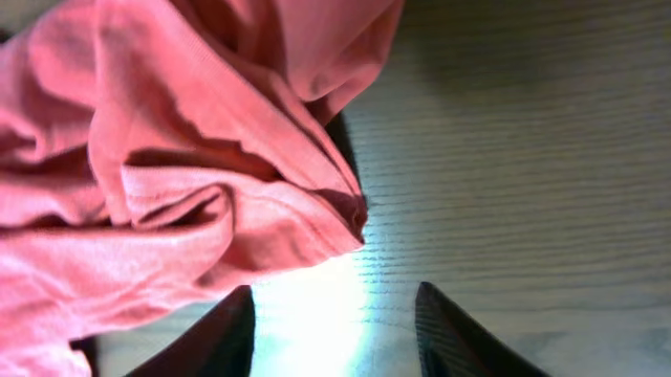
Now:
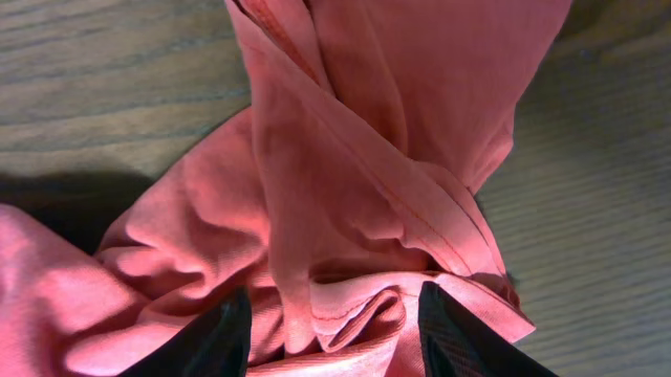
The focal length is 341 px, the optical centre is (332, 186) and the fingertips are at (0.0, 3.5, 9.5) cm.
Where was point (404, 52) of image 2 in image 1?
out of view
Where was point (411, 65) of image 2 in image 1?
out of view
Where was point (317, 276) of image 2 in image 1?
[130, 158]
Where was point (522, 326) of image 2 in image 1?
[351, 241]
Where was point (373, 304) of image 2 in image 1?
[197, 194]
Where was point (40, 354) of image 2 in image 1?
out of view
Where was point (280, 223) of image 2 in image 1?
[101, 105]
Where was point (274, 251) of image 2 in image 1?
[92, 129]
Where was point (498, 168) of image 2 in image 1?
[366, 91]
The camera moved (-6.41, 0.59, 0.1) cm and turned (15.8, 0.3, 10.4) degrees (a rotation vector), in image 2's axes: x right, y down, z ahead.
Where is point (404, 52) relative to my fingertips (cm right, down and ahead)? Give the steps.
Match in image 1: out of view, so can't triangulate
Depth: about 13.4 cm
Right of the camera = (x - centre x) * depth / focal length = (404 - 332) * 13.4 / 341 = 2.8 cm
Down from the camera = (y - centre y) * depth / focal length = (52 - 186) * 13.4 / 341 = -5.3 cm
Offset = (right, down, depth) - fingertips = (2.8, -5.3, 13.4) - (0.0, 3.5, 9.5) = (2.8, -8.8, 3.9) cm
Would the fingertips close on that exact spot? no
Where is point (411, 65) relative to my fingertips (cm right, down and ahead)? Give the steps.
Match in image 1: out of view, so can't triangulate
Depth: about 13.3 cm
Right of the camera = (x - centre x) * depth / focal length = (411 - 332) * 13.3 / 341 = 3.1 cm
Down from the camera = (y - centre y) * depth / focal length = (65 - 186) * 13.3 / 341 = -4.7 cm
Offset = (right, down, depth) - fingertips = (3.1, -4.7, 13.3) - (0.0, 3.5, 9.5) = (3.1, -8.2, 3.8) cm
Would the fingertips close on that exact spot? no
